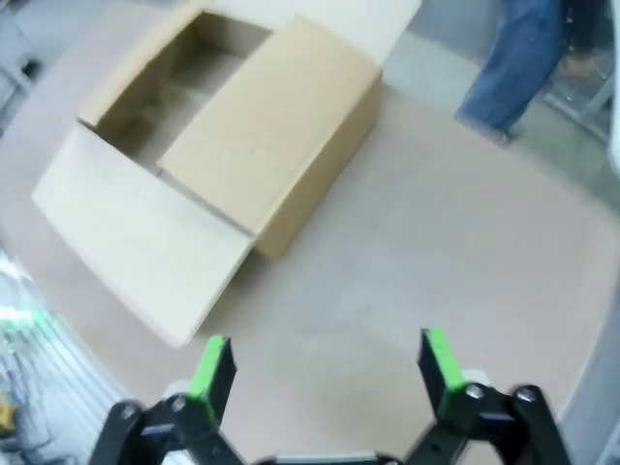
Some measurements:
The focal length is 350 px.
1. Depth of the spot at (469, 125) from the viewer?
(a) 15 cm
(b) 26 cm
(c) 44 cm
c
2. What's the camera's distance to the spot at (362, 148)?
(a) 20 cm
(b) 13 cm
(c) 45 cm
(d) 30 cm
c
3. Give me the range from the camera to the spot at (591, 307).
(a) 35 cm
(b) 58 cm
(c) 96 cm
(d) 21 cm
a
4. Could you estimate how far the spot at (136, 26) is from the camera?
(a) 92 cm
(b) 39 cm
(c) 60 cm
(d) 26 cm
c
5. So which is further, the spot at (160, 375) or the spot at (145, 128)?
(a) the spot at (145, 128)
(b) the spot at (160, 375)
a
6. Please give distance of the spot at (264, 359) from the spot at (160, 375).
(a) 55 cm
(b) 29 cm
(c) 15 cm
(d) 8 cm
c
